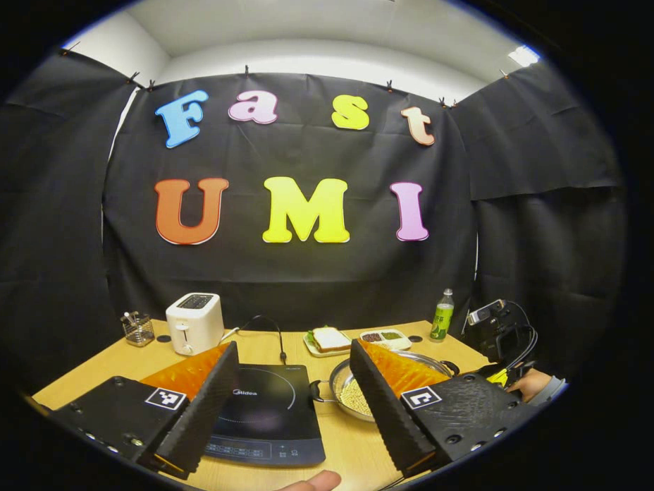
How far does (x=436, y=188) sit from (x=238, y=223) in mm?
917

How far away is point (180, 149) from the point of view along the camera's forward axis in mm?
727

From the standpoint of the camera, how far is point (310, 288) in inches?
33.39

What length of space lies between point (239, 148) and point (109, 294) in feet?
2.938

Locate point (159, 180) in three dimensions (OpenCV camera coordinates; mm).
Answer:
(-677, -313, 703)

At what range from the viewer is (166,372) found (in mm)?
75

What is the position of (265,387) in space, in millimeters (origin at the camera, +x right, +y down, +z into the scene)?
(-116, 333, 365)

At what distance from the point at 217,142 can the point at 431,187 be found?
3.247 ft

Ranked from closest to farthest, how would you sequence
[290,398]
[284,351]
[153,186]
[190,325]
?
[290,398]
[190,325]
[284,351]
[153,186]

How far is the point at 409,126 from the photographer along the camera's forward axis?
3.219 ft

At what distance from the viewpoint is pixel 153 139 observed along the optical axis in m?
0.679

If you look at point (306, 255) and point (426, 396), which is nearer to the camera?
point (426, 396)

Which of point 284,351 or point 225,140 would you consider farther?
point 225,140

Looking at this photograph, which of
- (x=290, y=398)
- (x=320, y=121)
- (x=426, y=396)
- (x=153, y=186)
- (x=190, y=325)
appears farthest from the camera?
(x=320, y=121)

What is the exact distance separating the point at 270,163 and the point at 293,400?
0.897 metres

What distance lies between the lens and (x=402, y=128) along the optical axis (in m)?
0.978

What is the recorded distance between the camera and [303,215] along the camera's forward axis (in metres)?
0.869

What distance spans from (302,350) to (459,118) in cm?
160.7

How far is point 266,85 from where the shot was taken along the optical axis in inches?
32.41

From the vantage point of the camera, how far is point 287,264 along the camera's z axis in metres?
0.837

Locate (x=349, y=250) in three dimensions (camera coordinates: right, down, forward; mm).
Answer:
(88, 24, 887)

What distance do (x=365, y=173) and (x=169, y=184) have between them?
2.709ft

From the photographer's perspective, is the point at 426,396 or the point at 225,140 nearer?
the point at 426,396
